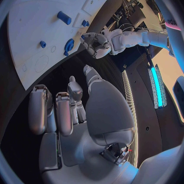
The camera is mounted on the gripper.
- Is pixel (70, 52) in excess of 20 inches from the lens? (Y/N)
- N
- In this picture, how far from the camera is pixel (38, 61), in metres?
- Approximately 0.129 metres
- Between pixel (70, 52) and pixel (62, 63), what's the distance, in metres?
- Approximately 0.086 metres
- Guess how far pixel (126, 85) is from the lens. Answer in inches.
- Approximately 104.0 inches
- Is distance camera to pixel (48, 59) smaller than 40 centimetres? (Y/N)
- Y
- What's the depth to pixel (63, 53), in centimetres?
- Approximately 25.5 centimetres
